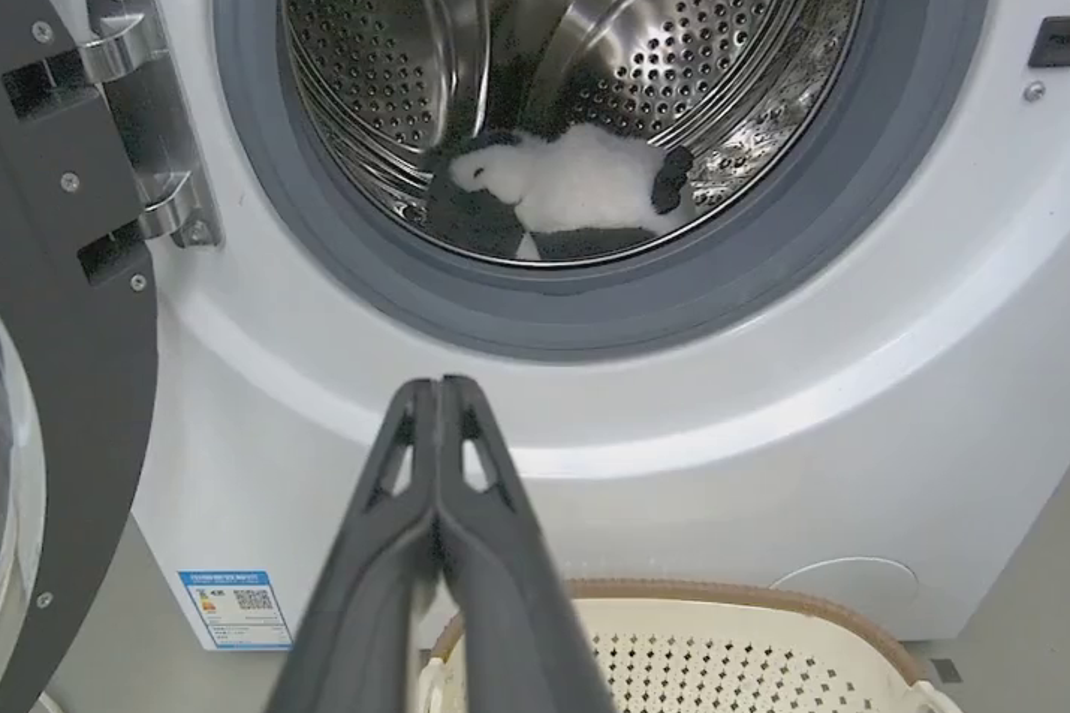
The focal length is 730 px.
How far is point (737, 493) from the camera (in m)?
0.459
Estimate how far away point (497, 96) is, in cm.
70.8
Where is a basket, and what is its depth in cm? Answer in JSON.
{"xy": [777, 701], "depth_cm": 50.8}
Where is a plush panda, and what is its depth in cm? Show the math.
Location: (564, 199)
Edges: (429, 204), (686, 183)
Apparent span = sqrt((686 - 429)^2 + (204 - 183)^2) = 258 px
Real span ≈ 20.1 cm
Distance from the camera = focal length * real span / apparent span = 730 * 20.1 / 258 = 56.9 cm
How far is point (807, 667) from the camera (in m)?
0.481
